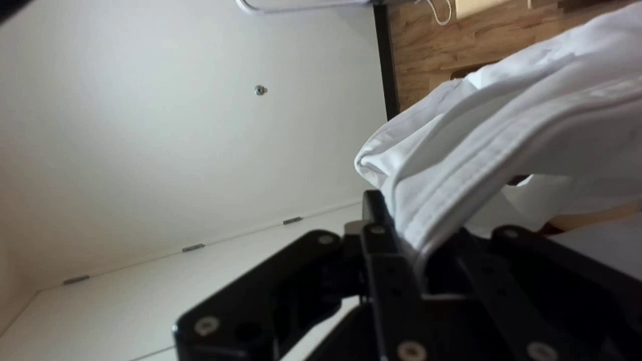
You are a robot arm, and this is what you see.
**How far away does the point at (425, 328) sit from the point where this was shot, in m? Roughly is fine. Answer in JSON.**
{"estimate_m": 0.08}

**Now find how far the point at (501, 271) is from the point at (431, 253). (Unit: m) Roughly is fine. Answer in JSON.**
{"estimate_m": 0.02}

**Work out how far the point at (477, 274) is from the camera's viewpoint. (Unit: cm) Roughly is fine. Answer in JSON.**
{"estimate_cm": 10}

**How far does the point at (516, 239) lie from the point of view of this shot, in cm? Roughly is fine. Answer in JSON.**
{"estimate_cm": 12}

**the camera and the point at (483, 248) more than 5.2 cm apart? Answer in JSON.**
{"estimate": true}

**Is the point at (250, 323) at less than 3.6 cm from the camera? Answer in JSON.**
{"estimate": false}

